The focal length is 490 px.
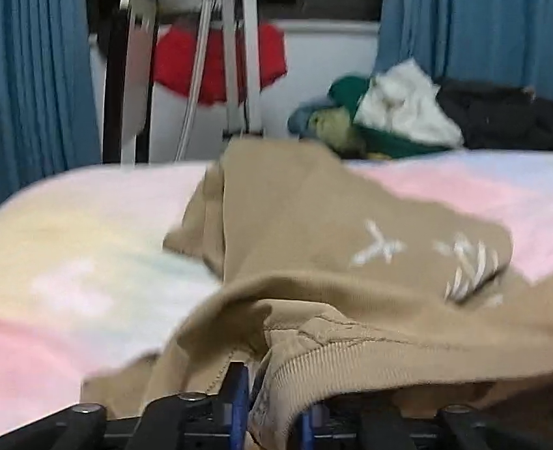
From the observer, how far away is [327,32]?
1.605 m

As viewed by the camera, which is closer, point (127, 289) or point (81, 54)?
point (127, 289)

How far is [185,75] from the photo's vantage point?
4.168 ft

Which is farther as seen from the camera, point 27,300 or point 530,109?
point 530,109

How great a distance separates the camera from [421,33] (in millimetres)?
1525

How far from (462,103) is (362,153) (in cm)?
32.6

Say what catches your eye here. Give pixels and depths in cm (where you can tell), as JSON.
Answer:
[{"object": "tripod", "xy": [228, 21], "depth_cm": 119.3}, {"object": "tan shirt", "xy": [333, 223]}, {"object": "pastel bedspread", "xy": [20, 275], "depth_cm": 36.5}]

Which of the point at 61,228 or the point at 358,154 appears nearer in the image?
the point at 61,228

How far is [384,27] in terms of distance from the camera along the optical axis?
5.063 feet

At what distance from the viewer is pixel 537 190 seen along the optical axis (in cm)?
54.8

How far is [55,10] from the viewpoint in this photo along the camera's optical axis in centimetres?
145.3

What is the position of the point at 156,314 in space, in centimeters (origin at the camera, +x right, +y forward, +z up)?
(-8.2, 32.0, -6.0)

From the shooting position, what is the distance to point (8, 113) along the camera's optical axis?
1554 mm

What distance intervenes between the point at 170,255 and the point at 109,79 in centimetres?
66.9

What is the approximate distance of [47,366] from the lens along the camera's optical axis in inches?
10.37

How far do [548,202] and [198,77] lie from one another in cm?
85.4

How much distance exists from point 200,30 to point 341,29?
682mm

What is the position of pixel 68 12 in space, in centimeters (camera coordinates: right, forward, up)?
(-71.6, 146.4, 75.4)
